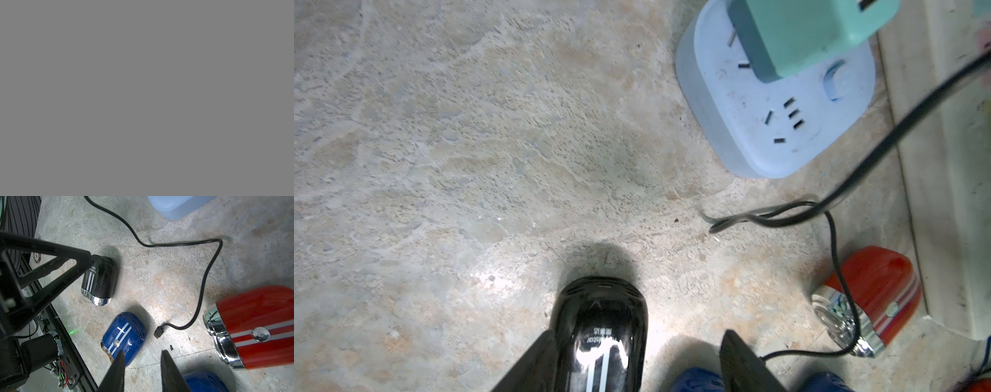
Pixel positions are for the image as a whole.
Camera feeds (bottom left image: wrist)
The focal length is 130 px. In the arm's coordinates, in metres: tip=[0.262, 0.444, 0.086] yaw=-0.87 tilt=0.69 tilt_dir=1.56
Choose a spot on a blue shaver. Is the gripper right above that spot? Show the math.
Blue shaver: pixel (124, 337)
Where the gripper would land: (172, 326)
Error right in the image ~ -0.056 m
Error up in the image ~ -0.017 m
Image right, in the arm's axes = (cos(yaw), sin(yaw)) = (cos(-0.87), sin(-0.87)) = (0.645, -0.764)
Image up, in the arm's axes = (-sin(yaw), cos(yaw)) = (0.764, 0.645)
Move = error right * image right + error up * image up = -0.056 * (0.645, -0.764) + (-0.017) * (0.764, 0.645) = (-0.049, 0.032) m
Goal = tip + move = (0.262, 0.444) + (-0.049, 0.032) = (0.213, 0.476) m
Distance to move = sqrt((-0.049)**2 + 0.032**2) = 0.059 m
Lined up (within 0.02 m)? 0.059 >= 0.02, so no
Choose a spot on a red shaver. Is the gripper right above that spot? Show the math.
Red shaver: pixel (269, 328)
Where the gripper would land: (172, 326)
Error right in the image ~ 0.080 m
Error up in the image ~ 0.023 m
Image right, in the arm's axes = (cos(yaw), sin(yaw)) = (cos(-0.87), sin(-0.87)) = (0.645, -0.764)
Image up, in the arm's axes = (-sin(yaw), cos(yaw)) = (0.764, 0.645)
Move = error right * image right + error up * image up = 0.080 * (0.645, -0.764) + 0.023 * (0.764, 0.645) = (0.069, -0.046) m
Goal = tip + move = (0.262, 0.444) + (0.069, -0.046) = (0.331, 0.398) m
Distance to move = sqrt(0.069**2 + (-0.046)**2) = 0.083 m
Lined up (within 0.02 m)? 0.083 >= 0.02, so no
